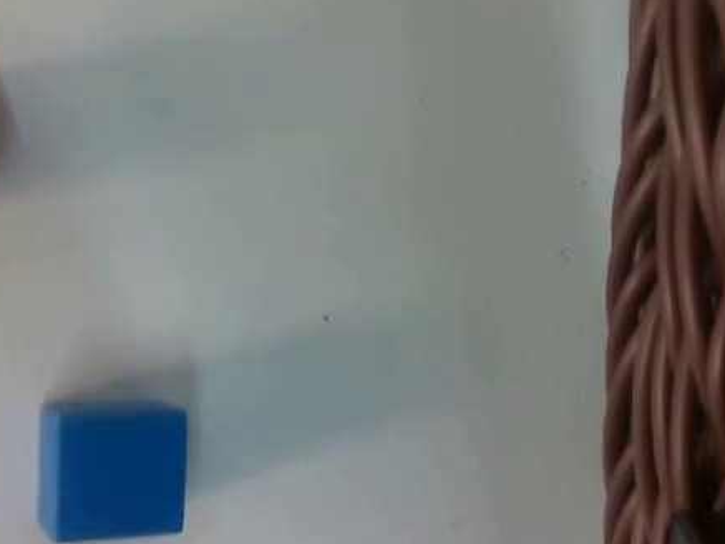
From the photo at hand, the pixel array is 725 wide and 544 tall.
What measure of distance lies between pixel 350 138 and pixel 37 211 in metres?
0.09

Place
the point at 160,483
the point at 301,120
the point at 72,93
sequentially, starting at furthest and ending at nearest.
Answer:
the point at 301,120 → the point at 72,93 → the point at 160,483

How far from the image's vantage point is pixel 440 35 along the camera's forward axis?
0.31 metres

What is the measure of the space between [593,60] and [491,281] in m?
0.08

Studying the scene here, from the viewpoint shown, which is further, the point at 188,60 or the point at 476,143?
the point at 476,143

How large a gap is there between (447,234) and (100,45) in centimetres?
11.0

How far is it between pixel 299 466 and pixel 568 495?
0.09 metres

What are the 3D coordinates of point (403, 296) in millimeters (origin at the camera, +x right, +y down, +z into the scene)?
(12, 7, 295)

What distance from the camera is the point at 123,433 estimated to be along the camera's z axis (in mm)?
232

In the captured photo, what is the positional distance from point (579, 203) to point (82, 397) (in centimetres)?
16.3

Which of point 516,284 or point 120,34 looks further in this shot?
point 516,284

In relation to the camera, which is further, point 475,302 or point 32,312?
point 475,302

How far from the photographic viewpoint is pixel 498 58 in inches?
12.37

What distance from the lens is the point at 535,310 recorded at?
313 millimetres

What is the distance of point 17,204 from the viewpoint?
25.3 centimetres

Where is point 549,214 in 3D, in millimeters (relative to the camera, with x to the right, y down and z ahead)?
(59, -18, 318)

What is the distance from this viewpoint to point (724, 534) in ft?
0.42

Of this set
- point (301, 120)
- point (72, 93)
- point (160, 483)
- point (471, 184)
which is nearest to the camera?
point (160, 483)

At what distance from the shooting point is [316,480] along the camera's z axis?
11.02 inches

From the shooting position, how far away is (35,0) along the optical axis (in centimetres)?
26.0

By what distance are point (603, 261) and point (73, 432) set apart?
176mm

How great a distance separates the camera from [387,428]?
290 millimetres

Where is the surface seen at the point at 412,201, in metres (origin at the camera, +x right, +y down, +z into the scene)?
(0.015, -0.021, 0.299)
